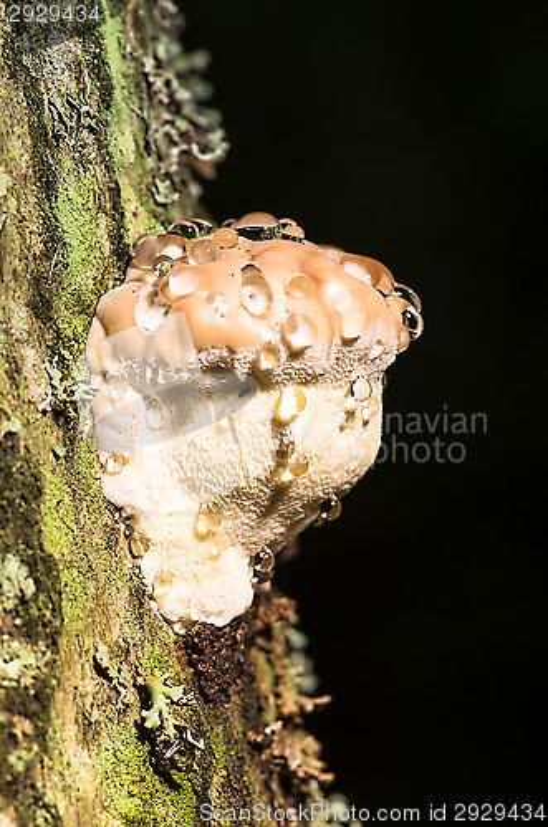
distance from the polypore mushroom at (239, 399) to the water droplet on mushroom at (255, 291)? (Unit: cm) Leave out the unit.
2.3
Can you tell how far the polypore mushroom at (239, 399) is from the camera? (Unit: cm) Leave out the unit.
22.7
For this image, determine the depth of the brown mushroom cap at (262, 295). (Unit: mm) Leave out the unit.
216
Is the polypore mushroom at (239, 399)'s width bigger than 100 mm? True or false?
False
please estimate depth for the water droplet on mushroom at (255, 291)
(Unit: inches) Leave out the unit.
8.5
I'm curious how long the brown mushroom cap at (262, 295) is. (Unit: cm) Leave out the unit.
6.1
